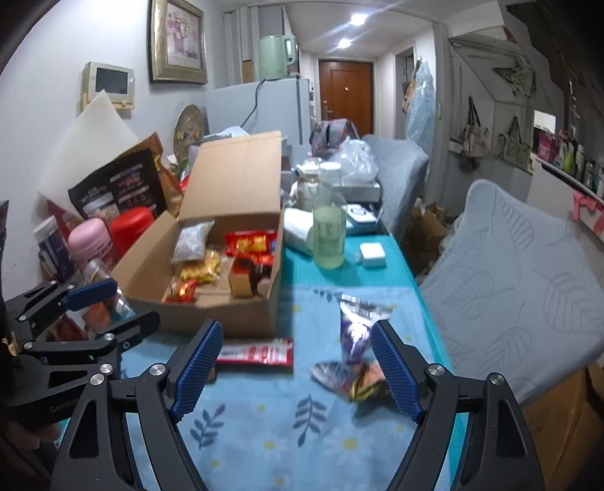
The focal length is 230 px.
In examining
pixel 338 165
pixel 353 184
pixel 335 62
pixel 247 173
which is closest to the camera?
pixel 338 165

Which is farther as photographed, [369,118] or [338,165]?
[369,118]

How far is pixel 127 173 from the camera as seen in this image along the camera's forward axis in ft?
1.247

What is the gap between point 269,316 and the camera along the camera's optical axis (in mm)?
293

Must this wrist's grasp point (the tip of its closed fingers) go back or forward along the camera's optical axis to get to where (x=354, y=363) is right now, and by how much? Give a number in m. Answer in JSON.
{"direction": "forward", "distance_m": 0.105}

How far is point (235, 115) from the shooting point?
0.930 m

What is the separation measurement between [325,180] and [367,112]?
12.564 ft

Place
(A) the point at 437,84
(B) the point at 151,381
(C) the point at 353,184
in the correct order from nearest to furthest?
(B) the point at 151,381
(C) the point at 353,184
(A) the point at 437,84

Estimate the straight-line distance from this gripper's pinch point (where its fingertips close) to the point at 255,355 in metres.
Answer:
0.178

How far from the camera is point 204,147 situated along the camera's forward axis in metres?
0.539

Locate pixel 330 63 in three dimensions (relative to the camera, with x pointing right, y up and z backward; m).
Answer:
(0.552, 3.180, -2.783)

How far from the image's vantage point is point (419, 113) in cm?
157.1

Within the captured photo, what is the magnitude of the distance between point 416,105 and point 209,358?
2344mm

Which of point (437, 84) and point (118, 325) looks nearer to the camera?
point (118, 325)

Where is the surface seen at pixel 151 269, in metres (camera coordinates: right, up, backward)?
(-0.265, -0.020, -0.362)

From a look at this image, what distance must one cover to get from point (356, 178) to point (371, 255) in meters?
0.332

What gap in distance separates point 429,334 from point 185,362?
34.2 cm

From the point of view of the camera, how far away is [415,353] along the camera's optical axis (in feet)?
0.266

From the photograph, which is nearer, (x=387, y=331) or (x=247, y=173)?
(x=387, y=331)

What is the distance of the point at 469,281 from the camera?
37.8cm

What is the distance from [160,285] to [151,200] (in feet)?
0.664

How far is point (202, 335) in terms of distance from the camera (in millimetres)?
94

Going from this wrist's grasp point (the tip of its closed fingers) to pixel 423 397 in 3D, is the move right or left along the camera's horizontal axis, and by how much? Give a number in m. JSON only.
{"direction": "right", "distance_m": 0.042}

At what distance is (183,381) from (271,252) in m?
0.333

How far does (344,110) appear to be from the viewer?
3.251 metres

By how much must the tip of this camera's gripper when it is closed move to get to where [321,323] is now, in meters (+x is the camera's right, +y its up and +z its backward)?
(0.036, -0.062, -0.211)

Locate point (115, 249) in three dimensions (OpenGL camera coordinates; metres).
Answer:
(-0.417, 0.018, -0.415)
